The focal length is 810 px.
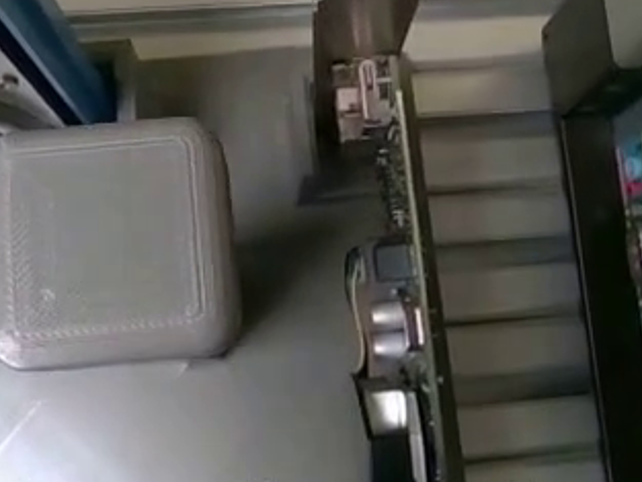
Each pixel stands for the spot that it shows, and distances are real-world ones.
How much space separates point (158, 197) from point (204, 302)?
1.3 centimetres

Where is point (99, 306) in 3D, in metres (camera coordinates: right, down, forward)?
(-0.025, 0.007, 0.093)

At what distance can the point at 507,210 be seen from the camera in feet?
0.810

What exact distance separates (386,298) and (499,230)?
0.093 m

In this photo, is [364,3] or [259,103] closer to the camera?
[364,3]

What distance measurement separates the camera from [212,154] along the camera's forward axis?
3.83 inches

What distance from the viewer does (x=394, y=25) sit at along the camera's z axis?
0.144 metres

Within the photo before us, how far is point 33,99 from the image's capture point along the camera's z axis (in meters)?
0.160

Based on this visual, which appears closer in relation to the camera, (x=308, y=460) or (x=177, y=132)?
(x=177, y=132)

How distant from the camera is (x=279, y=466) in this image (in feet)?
0.753

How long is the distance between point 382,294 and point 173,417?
0.093m

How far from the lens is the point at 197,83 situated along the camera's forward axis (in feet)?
0.802

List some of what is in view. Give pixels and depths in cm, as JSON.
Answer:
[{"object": "grey holder tray", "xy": [111, 245], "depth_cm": 9.4}, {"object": "gpu", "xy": [405, 302], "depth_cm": 16.0}]

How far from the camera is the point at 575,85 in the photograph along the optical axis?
22.2cm

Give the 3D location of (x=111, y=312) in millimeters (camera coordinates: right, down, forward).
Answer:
(-24, 8, 93)

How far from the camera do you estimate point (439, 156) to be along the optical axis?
0.818 feet

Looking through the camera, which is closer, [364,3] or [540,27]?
[364,3]
